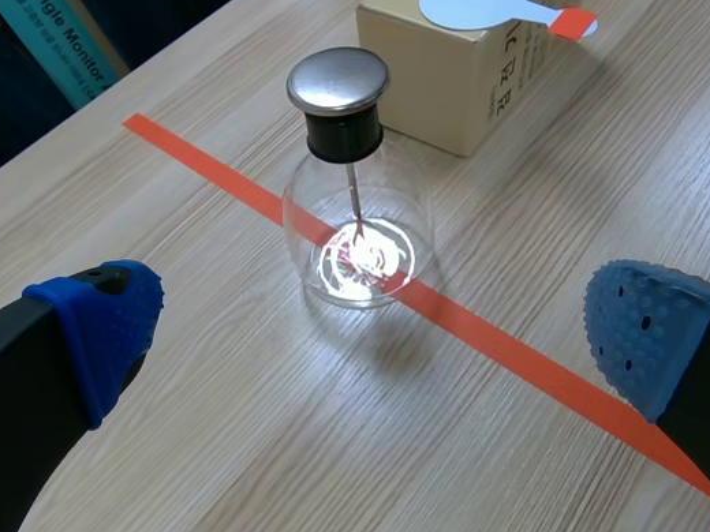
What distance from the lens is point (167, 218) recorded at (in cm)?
42.2

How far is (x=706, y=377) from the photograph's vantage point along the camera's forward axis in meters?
0.08

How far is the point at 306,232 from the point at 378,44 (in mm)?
168

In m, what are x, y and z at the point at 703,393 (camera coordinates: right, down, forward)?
(0.054, 0.020, 0.084)

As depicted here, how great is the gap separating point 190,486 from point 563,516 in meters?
0.20

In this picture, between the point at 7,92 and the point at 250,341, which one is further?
the point at 7,92

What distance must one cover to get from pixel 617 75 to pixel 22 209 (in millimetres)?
516

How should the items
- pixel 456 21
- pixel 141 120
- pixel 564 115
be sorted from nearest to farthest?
pixel 456 21
pixel 564 115
pixel 141 120

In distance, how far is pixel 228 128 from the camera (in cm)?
47.4

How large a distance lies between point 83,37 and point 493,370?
1.801 feet

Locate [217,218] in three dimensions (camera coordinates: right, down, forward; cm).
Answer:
(-10.7, -3.7, 41.6)

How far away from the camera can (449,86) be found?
1.227 feet

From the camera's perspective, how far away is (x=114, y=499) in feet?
1.00

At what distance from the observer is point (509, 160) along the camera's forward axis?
1.344 feet

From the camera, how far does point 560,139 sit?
414 mm

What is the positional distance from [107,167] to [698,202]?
46.5 cm

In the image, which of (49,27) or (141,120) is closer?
(141,120)

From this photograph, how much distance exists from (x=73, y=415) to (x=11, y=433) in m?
0.01

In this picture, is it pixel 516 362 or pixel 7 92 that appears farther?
pixel 7 92

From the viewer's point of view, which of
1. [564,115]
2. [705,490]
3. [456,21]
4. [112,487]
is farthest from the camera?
[564,115]

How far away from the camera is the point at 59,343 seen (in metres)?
0.08

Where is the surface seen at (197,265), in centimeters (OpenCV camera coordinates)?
(-11.6, 0.0, 39.3)

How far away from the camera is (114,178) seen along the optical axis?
0.46 meters
